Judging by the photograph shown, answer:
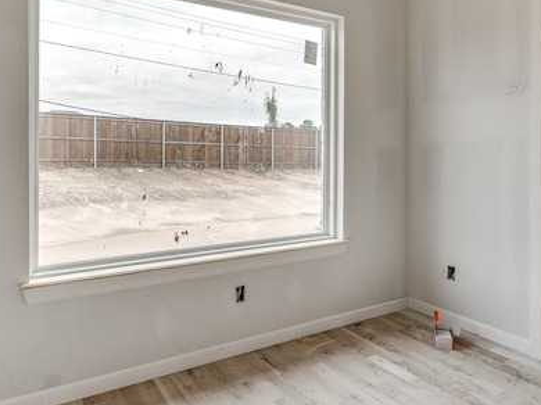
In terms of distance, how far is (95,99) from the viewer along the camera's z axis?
2036 millimetres

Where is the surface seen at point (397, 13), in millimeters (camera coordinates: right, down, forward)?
(942, -1434, 3111)

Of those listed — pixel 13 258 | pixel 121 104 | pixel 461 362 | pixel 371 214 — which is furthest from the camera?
pixel 371 214

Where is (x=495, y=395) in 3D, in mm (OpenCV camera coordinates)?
(1091, 937, 2274)

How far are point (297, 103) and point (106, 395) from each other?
6.75 feet

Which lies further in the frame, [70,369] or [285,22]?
[285,22]

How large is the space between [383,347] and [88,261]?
1.85m

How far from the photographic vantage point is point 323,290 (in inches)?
116

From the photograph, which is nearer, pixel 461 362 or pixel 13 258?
pixel 13 258

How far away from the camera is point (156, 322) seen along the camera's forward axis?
2.25m

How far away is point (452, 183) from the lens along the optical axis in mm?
3035

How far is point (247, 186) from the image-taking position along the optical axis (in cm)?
265

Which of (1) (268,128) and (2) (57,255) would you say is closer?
(2) (57,255)

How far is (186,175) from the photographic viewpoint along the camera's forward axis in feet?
7.83

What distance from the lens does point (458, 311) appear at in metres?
3.10

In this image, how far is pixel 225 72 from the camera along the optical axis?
2472 millimetres

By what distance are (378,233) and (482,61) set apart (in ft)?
4.43

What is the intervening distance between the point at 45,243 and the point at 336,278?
189cm

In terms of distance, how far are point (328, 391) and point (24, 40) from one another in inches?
88.5

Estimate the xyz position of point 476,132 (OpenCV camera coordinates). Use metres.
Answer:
(1.34, -0.48, 2.86)

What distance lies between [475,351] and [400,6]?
2415 mm

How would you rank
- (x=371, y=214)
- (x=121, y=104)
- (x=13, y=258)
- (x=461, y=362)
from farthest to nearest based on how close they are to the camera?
(x=371, y=214) > (x=461, y=362) > (x=121, y=104) > (x=13, y=258)

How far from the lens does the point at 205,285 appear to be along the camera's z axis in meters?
2.41
